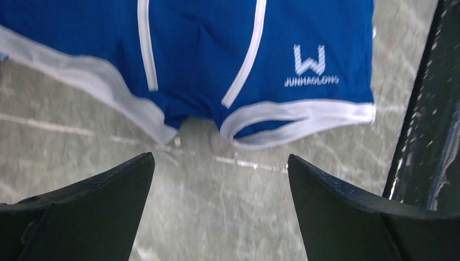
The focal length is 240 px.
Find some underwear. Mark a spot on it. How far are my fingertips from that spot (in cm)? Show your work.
Where the fingertips would meet: pixel (219, 159), depth ≈ 14.9 cm
Underwear: pixel (257, 65), depth ≈ 23.1 cm
Forward = object depth − fingertip depth = 23.1 − 14.9 = 8.2 cm
Right of the fingertips ≈ 3.4 cm
Down from the fingertips ≈ -8.3 cm
Straight-line distance = √(forward² + right² + down²) = √(8.2² + 3.4² + (-8.3)²) = 12.2 cm
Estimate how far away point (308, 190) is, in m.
0.11
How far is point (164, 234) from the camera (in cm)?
24.0
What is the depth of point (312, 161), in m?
0.26
